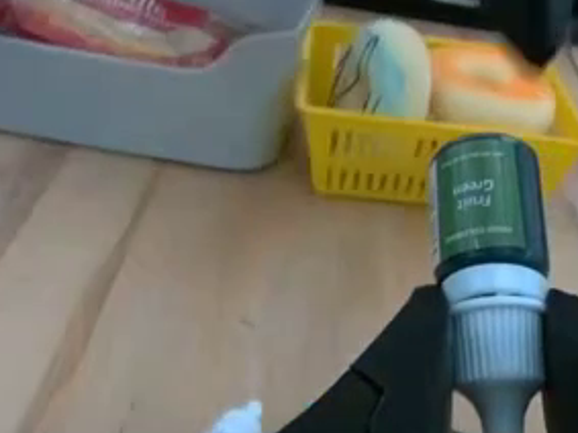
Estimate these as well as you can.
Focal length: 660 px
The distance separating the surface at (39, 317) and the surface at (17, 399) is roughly 3.8 cm.
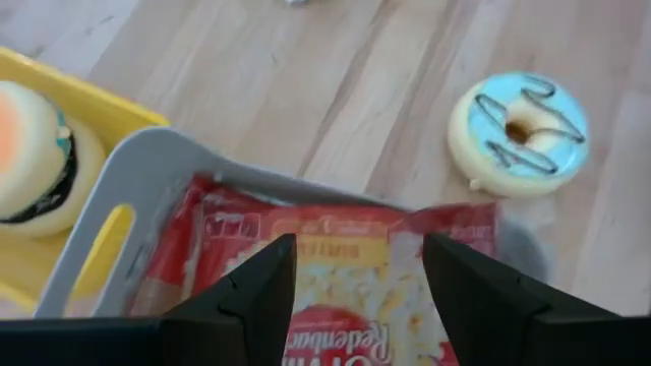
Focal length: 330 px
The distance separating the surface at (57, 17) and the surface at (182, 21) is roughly 10.9 cm.
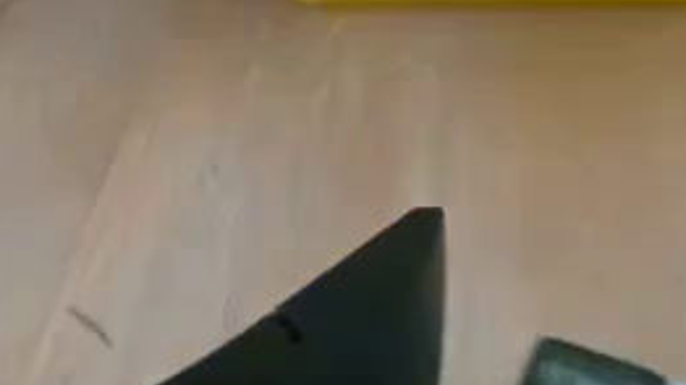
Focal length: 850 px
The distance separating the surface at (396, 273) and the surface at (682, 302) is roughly 9.7 cm.
